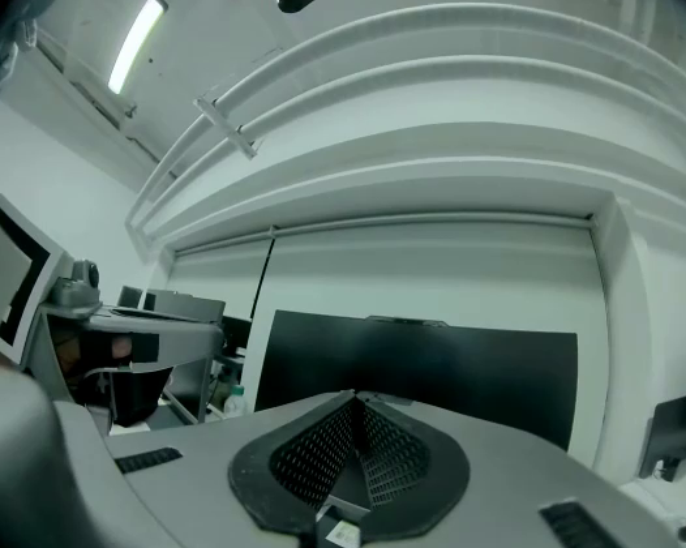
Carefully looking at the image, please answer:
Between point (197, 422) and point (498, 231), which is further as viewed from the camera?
point (498, 231)

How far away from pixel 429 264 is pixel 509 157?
0.606m

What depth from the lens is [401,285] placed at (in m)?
0.804

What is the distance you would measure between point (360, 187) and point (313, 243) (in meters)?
0.412

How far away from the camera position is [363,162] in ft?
3.034

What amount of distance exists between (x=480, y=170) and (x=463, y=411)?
82.5cm

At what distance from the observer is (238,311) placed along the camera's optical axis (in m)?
1.161

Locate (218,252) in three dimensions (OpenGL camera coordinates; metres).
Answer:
(-1.062, 0.198, -1.553)

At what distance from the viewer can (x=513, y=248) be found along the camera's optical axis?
2.166ft

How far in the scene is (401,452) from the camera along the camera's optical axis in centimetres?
6.1

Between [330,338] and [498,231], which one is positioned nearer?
[330,338]

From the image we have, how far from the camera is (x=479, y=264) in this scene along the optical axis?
0.700 meters

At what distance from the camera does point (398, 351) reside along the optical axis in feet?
0.879

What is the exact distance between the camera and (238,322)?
1132 millimetres

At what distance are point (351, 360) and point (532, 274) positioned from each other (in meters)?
0.810

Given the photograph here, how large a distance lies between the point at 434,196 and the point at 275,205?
0.809 metres

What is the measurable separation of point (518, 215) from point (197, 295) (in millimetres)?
2190

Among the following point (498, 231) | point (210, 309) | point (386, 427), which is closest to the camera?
point (386, 427)

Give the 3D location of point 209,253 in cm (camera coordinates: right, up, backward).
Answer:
(-121.2, 20.1, -162.5)

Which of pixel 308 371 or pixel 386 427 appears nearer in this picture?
pixel 386 427

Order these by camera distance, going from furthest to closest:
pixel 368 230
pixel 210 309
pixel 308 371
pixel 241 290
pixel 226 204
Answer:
pixel 226 204
pixel 241 290
pixel 368 230
pixel 210 309
pixel 308 371

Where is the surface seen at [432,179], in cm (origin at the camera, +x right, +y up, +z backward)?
(35.0, 38.5, -71.2)

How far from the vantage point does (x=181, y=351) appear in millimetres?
114
